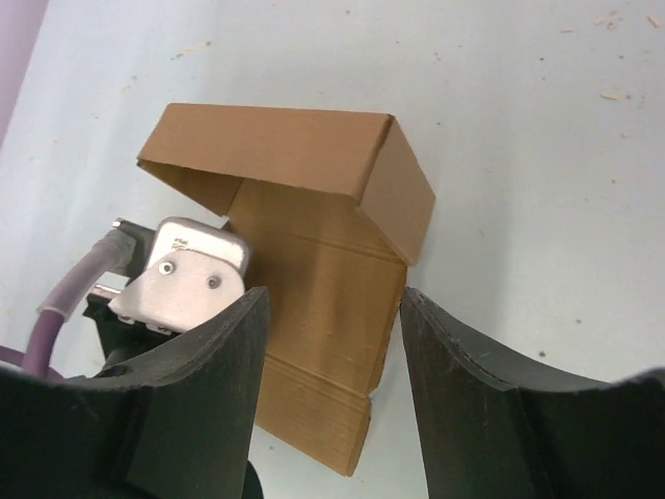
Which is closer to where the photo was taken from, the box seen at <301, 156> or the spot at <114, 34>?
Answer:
the box seen at <301, 156>
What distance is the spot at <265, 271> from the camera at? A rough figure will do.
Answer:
13 inches
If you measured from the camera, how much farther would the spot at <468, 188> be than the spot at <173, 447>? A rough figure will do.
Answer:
8 inches
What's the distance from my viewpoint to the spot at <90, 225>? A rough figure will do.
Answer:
19 inches
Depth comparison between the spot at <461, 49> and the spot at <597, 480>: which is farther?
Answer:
the spot at <461, 49>
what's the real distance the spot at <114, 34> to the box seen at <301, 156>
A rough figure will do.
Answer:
21 inches
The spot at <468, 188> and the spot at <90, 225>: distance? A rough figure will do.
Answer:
17 inches
